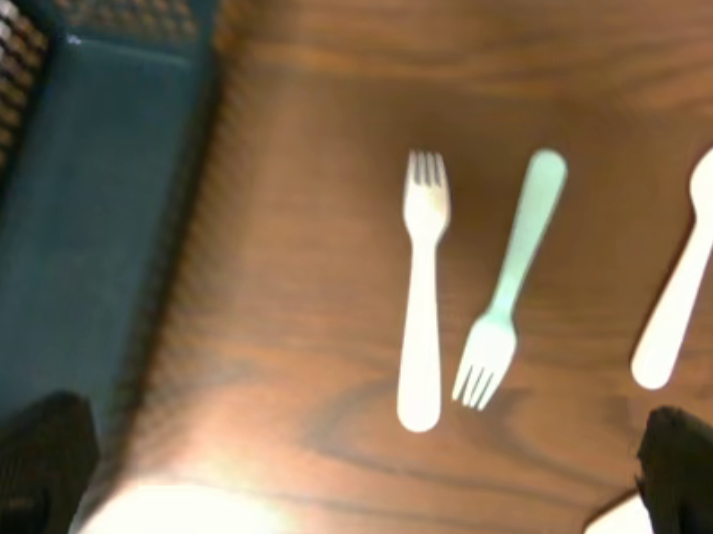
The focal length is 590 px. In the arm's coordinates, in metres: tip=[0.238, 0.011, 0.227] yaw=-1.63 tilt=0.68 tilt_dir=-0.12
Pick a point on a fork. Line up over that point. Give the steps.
Fork: pixel (426, 186)
Going straight down, the gripper lands at: (345, 397)
Error right in the image ≈ 0.047 m
Error up in the image ≈ 0.123 m
Image right, in the arm's axes = (cos(yaw), sin(yaw)) = (cos(-1.63), sin(-1.63)) = (-0.059, -0.998)
Image up, in the arm's axes = (-sin(yaw), cos(yaw)) = (0.998, -0.059)
Move = error right × image right + error up × image up = 0.047 × (-0.059, -0.998) + 0.123 × (0.998, -0.059) = (0.120, -0.054) m
Target = tip + move = (0.238, 0.011) + (0.120, -0.054) = (0.358, -0.043) m
Length of the move = √(0.120² + (-0.054)²) = 0.132 m
Already lined up (within 0.02 m)? 0.132 ≥ 0.02, so no
